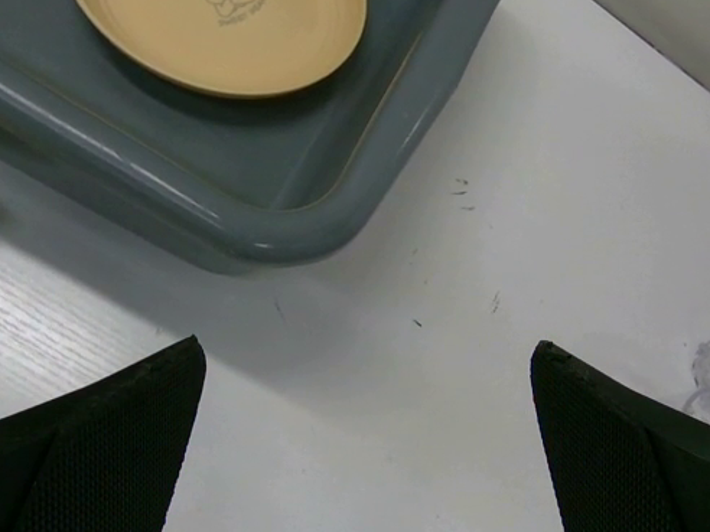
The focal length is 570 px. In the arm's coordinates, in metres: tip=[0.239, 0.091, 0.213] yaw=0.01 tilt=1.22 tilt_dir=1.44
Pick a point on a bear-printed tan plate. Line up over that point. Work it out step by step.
Bear-printed tan plate: pixel (228, 16)
Spot straight below the gripper: (259, 417)
Offset right in the picture ≈ -0.043 m
Offset up in the picture ≈ 0.265 m
Picture right, in the arm's axes = (cos(yaw), sin(yaw)) = (cos(0.01), sin(0.01)) = (1.000, 0.010)
Picture up, in the arm's axes = (-sin(yaw), cos(yaw)) = (-0.010, 1.000)
Move = offset right × picture right + offset up × picture up = -0.043 × (1.000, 0.010) + 0.265 × (-0.010, 1.000) = (-0.046, 0.265) m
Target = tip + move = (0.239, 0.091) + (-0.046, 0.265) = (0.193, 0.356) m
Distance to move = √((-0.046)² + 0.265²) = 0.269 m
Lined up to begin with (within 0.02 m)? 0.269 ≥ 0.02, so no
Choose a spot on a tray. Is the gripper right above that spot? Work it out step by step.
Tray: pixel (280, 165)
Spot straight below the gripper: (259, 417)
Offset right in the picture ≈ 0.001 m
Offset up in the picture ≈ 0.164 m
Picture right, in the arm's axes = (cos(yaw), sin(yaw)) = (cos(0.01), sin(0.01)) = (1.000, 0.010)
Picture up, in the arm's axes = (-sin(yaw), cos(yaw)) = (-0.010, 1.000)
Move = offset right × picture right + offset up × picture up = 0.001 × (1.000, 0.010) + 0.164 × (-0.010, 1.000) = (-0.001, 0.164) m
Target = tip + move = (0.239, 0.091) + (-0.001, 0.164) = (0.238, 0.255) m
Distance to move = √((-0.001)² + 0.164²) = 0.164 m
Lined up (within 0.02 m)? 0.164 ≥ 0.02, so no
